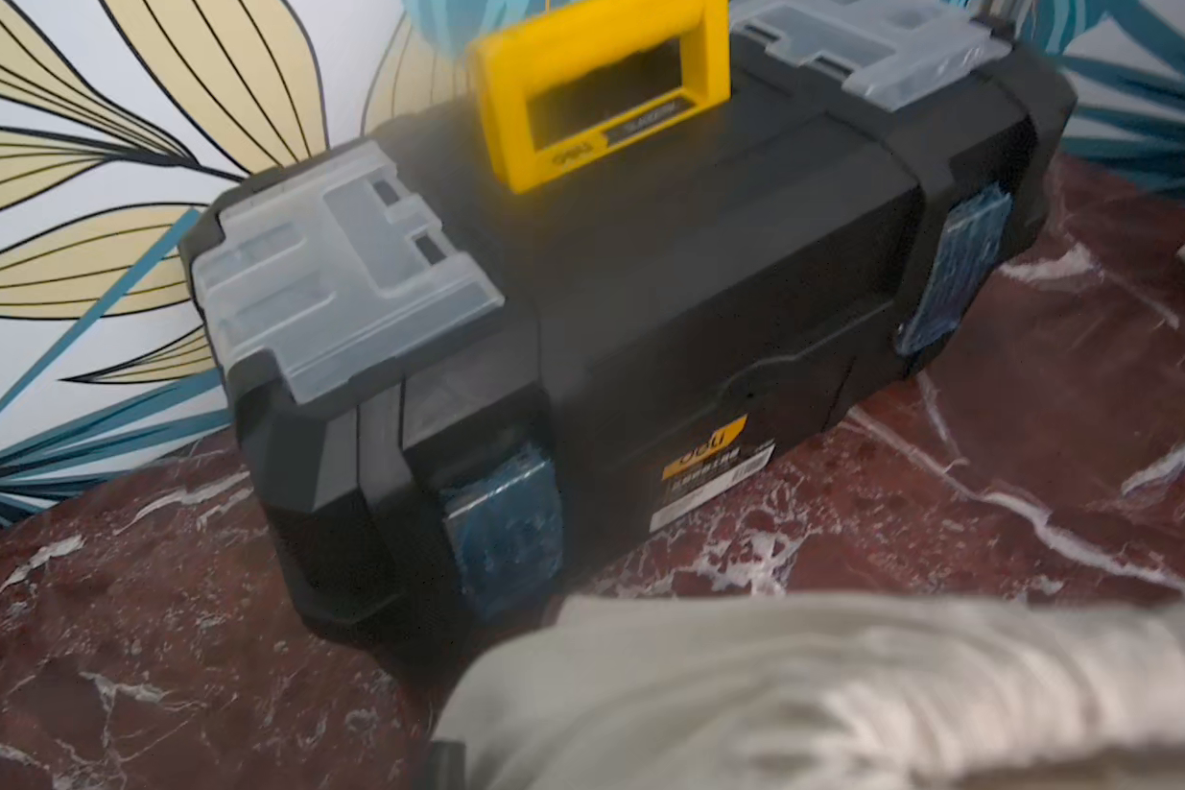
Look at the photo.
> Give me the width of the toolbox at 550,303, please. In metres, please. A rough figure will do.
0.25 m
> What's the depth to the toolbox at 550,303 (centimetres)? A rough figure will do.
24 cm
